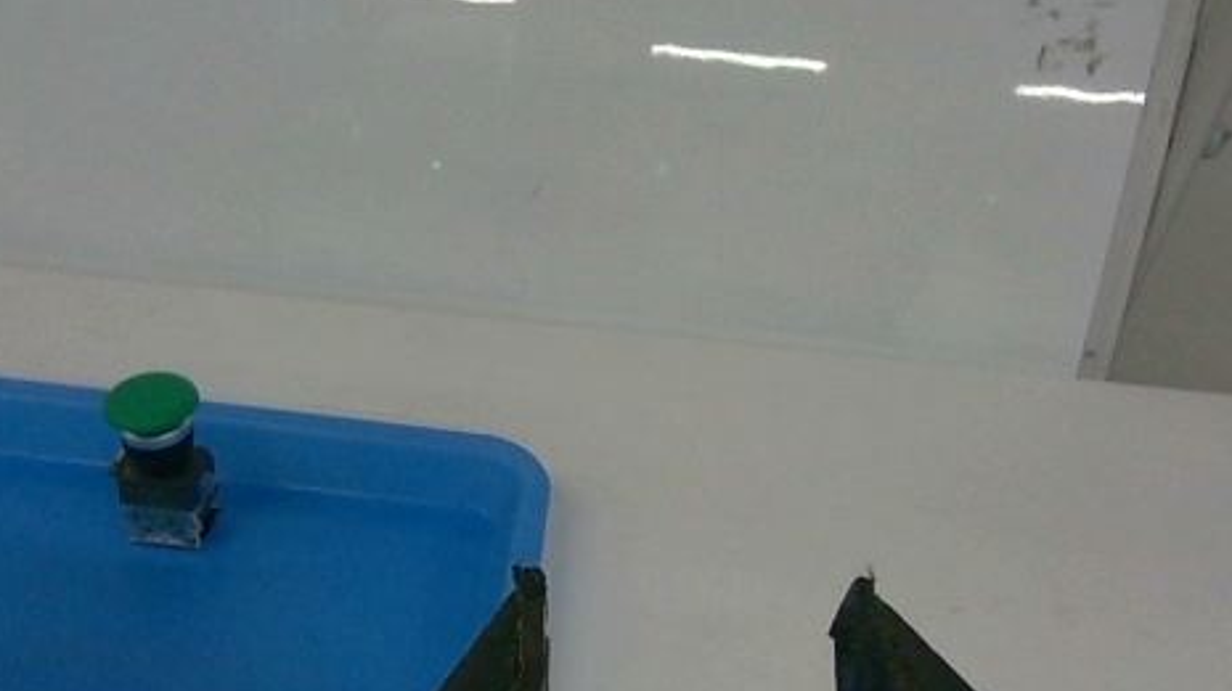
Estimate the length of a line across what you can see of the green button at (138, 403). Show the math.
Physical size: about 3.7 cm
Edges: (104, 403), (197, 403)
Size in pixels = 197 - 104 = 93 px
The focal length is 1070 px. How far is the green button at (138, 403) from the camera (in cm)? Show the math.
Depth = focal length * physical size / size in pixels = 1070 * 3.7 / 93 = 42.6 cm
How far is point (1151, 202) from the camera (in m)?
0.66
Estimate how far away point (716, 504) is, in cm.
54.0
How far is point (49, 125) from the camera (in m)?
0.64
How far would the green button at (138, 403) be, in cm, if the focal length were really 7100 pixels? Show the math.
Depth = focal length * physical size / size in pixels = 7100 * 3.7 / 93 = 282.5 cm
